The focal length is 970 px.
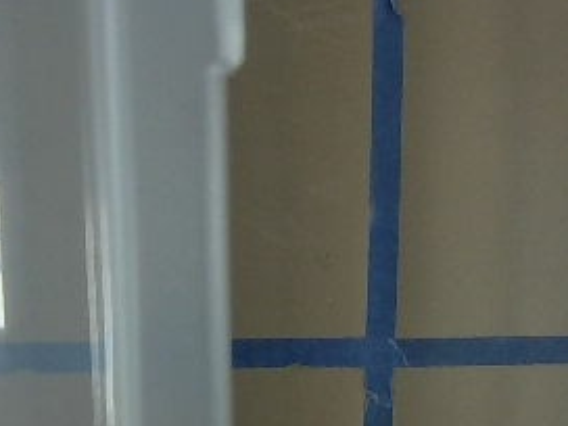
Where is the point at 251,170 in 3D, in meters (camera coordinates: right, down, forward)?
(-0.010, -0.013, 0.307)

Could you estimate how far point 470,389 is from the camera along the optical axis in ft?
1.055

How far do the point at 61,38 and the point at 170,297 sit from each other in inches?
3.37

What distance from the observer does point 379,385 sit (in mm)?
319

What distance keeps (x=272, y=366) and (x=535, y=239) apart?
97mm

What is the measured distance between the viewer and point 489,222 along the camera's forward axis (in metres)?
0.315

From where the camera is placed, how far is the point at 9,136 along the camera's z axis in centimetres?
30.0

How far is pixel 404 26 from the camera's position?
305mm

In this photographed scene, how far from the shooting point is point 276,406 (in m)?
0.317

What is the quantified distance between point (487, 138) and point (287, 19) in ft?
0.244

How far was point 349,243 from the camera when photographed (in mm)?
312

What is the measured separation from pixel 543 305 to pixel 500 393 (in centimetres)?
3.3

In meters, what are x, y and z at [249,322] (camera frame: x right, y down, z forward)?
(-0.011, 0.036, 0.313)

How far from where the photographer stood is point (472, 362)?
321mm

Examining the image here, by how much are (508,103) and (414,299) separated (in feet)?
0.232

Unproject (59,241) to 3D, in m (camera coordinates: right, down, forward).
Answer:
(-0.070, 0.009, 0.305)

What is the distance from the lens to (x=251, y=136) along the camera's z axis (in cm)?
30.6

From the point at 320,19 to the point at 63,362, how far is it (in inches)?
5.32
